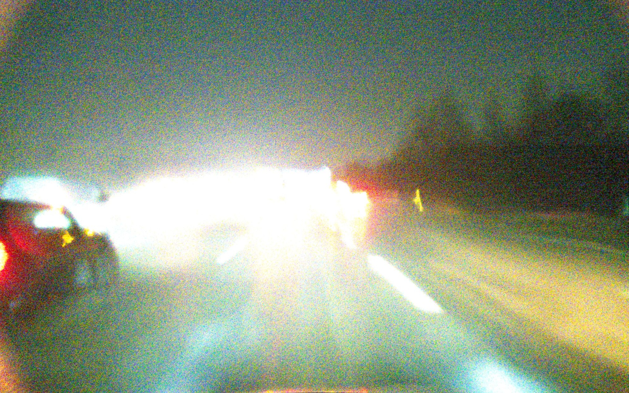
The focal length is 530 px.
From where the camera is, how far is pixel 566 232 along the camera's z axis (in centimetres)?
2505

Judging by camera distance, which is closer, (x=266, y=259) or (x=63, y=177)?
(x=266, y=259)

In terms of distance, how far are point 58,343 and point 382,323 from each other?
361cm

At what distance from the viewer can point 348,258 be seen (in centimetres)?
1321

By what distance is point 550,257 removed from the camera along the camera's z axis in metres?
14.0

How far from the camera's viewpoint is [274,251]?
47.0 feet

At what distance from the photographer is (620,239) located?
2104cm

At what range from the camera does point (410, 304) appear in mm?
7671

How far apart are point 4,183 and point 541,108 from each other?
40505 millimetres

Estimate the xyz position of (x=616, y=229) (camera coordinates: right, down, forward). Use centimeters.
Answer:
(1278, 148, 2277)

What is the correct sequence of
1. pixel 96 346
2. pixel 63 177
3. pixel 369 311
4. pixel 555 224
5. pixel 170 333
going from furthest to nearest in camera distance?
1. pixel 555 224
2. pixel 63 177
3. pixel 369 311
4. pixel 170 333
5. pixel 96 346

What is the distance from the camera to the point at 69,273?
23.0ft

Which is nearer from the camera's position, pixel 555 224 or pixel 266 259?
pixel 266 259

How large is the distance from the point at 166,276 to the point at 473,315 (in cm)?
570

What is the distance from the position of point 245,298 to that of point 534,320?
406 centimetres

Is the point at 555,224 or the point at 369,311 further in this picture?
the point at 555,224

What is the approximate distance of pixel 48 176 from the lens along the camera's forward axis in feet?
49.4

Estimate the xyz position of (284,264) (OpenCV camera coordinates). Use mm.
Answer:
(-784, 1526, 11963)

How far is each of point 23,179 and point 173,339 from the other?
11.0m

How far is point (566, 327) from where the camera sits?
6.45 metres

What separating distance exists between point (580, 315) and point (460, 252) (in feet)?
24.9

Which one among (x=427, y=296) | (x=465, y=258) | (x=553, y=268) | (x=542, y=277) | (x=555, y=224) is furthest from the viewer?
(x=555, y=224)

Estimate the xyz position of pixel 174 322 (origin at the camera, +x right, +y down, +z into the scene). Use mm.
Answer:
(-1772, 1501, 6447)
